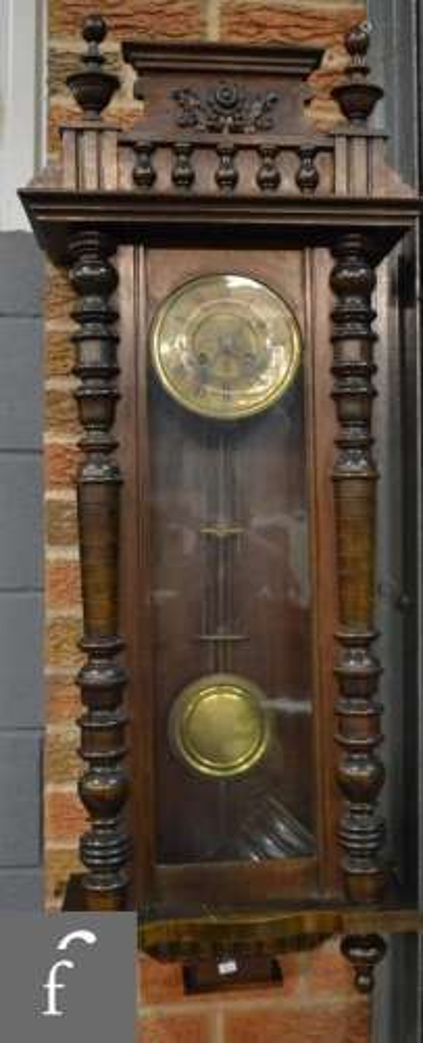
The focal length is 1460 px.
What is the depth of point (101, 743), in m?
1.67
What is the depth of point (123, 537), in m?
1.70
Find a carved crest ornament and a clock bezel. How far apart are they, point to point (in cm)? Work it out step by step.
Carved crest ornament: at (226, 109), depth ≈ 169.0 cm
Clock bezel: at (207, 409), depth ≈ 172.1 cm
Gap across the image ≈ 34.5 cm
Depth gap = 172.1 - 169.0 = 3.1 cm
Straight-line distance = √(gap across the image² + depth gap²) = √(34.5² + 3.1²) = 34.6 cm
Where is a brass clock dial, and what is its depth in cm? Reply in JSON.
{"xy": [226, 347], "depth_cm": 171.7}
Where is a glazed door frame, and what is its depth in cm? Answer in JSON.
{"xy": [142, 618], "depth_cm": 170.1}
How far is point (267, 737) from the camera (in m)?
1.74
